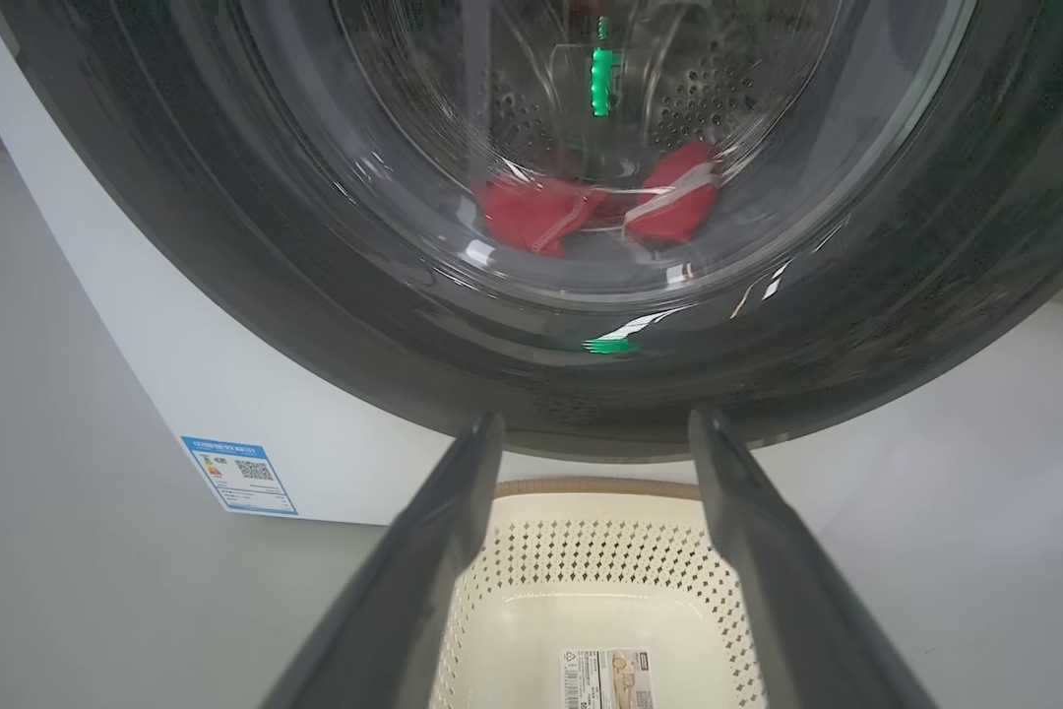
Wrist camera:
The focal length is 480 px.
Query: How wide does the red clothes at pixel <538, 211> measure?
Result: It's about 6.6 centimeters across.
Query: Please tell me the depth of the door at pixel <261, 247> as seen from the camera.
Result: 23.7 centimeters from the camera.
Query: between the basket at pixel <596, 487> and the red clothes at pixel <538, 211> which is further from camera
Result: I'd go with the basket.
